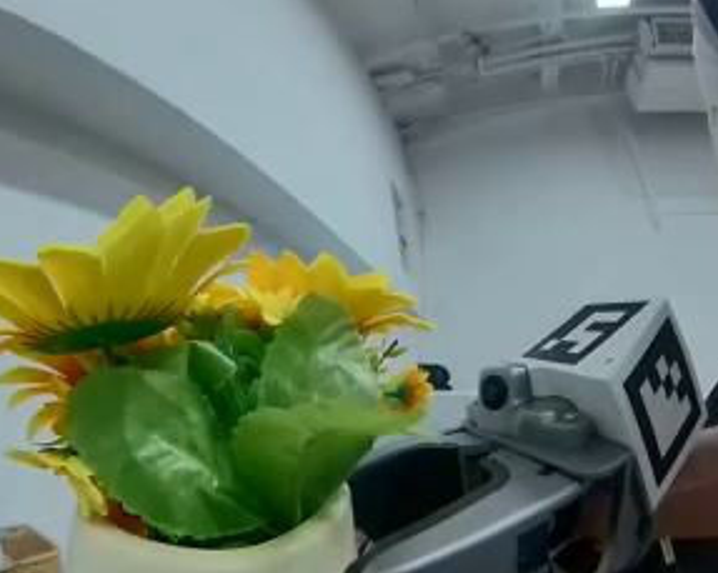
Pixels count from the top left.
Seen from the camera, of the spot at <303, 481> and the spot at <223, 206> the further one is the spot at <223, 206>.
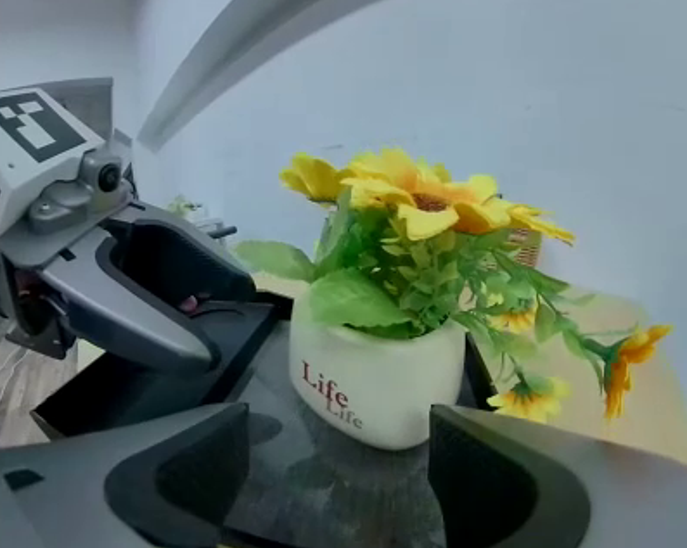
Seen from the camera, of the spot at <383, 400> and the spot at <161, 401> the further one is the spot at <161, 401>.
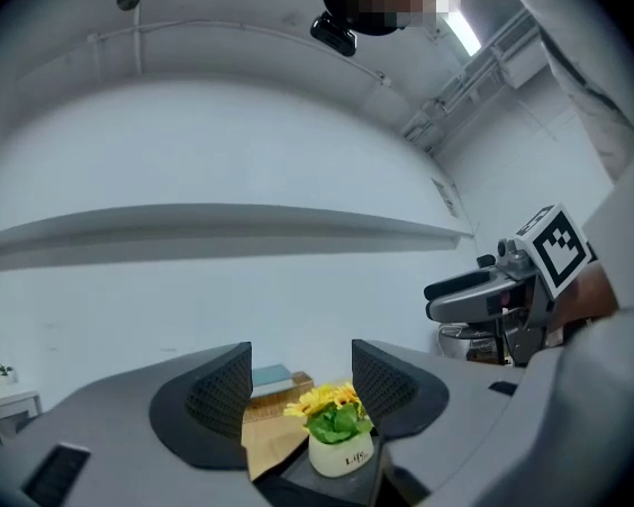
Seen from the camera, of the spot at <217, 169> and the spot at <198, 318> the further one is the spot at <217, 169>.
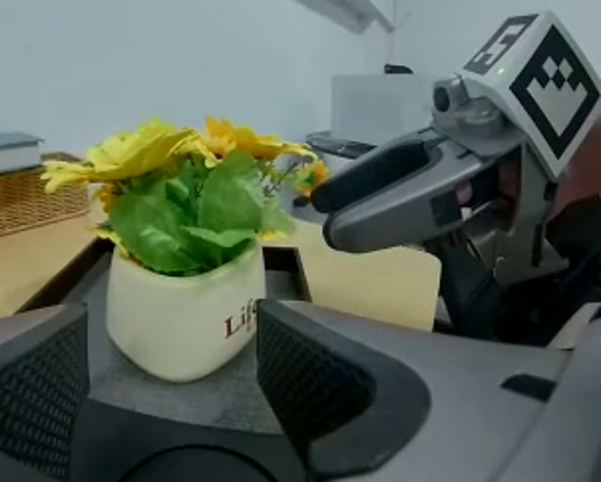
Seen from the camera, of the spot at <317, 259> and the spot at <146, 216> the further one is the spot at <317, 259>.
